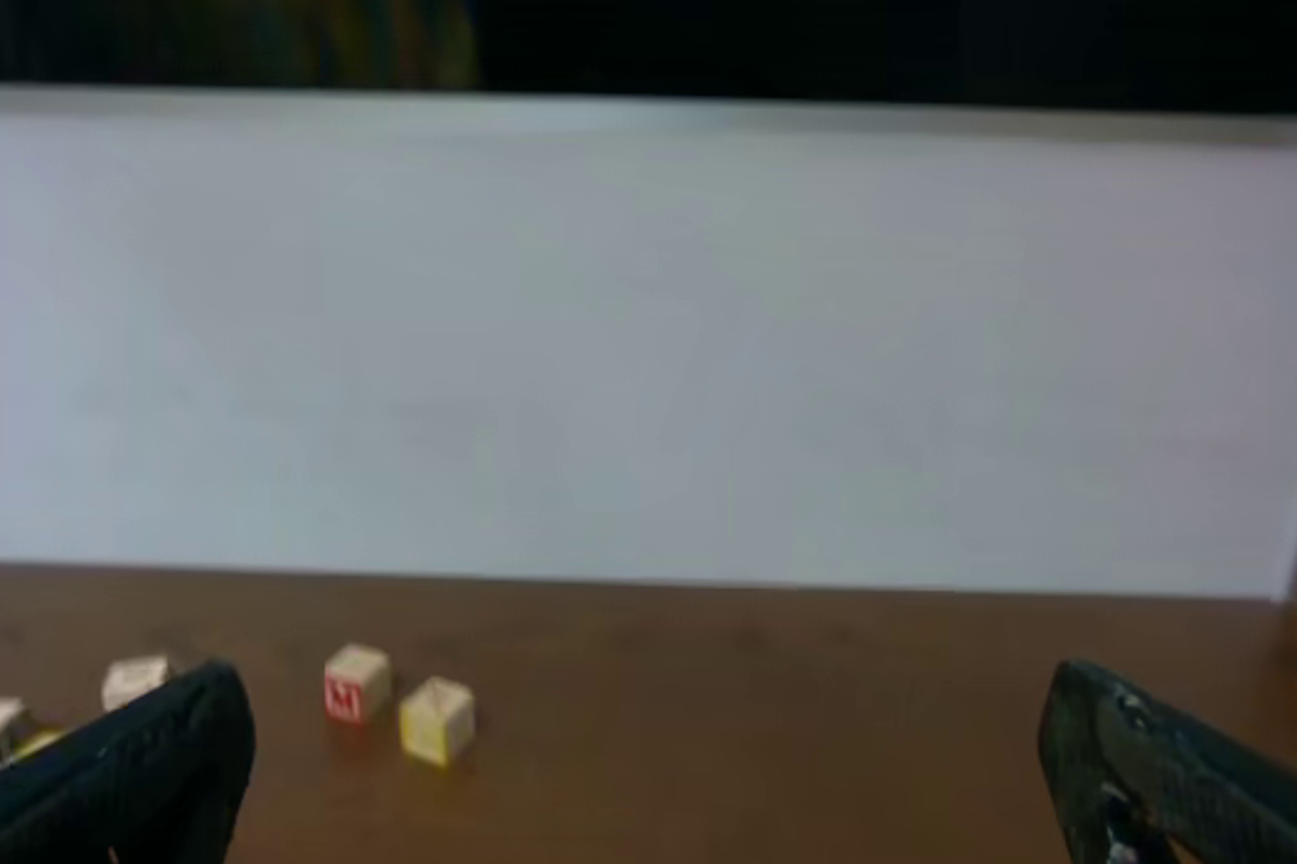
Prompt: How wide does the cube located at x=439, y=705 measure?
Response: Looks like 1.7 inches.

Prompt: Estimate depth: the cube located at x=439, y=705.
Response: 17.8 inches, roughly.

